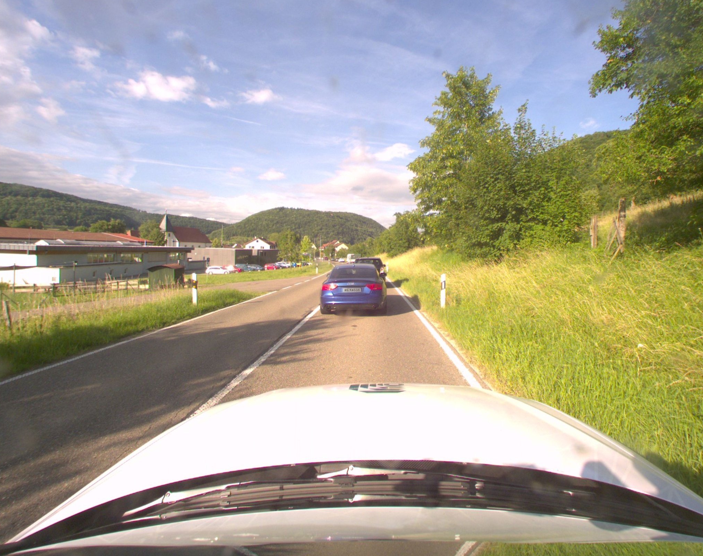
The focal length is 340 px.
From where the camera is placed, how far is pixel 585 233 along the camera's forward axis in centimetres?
1363

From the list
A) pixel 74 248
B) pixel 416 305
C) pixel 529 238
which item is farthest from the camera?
pixel 74 248

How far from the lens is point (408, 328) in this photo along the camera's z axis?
7294mm

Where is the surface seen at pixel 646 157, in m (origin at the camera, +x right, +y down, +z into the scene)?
(5.95, -2.37, 6.20)

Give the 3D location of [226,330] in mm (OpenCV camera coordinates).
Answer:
(-2613, 1084, 7390)

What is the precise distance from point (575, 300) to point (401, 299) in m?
6.80

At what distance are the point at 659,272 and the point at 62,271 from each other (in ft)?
188

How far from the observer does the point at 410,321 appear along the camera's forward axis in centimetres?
800

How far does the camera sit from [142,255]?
204 ft

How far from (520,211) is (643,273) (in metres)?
10.5

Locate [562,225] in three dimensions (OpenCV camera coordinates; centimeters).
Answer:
(920, -223, 1384)

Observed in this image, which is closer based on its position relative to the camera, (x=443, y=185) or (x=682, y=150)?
(x=682, y=150)

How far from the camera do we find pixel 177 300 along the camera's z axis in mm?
10261

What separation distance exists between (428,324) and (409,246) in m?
50.4

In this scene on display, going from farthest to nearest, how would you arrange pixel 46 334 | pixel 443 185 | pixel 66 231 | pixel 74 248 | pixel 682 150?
pixel 66 231
pixel 74 248
pixel 443 185
pixel 46 334
pixel 682 150

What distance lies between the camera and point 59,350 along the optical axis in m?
5.81

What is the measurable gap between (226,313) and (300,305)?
7.82ft

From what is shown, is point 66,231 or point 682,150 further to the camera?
point 66,231

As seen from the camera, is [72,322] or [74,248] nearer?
[72,322]

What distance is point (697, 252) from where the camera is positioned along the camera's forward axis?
6.20 metres

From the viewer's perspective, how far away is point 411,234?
187 ft

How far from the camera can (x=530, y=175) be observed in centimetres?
1472

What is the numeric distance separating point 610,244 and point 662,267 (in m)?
5.11
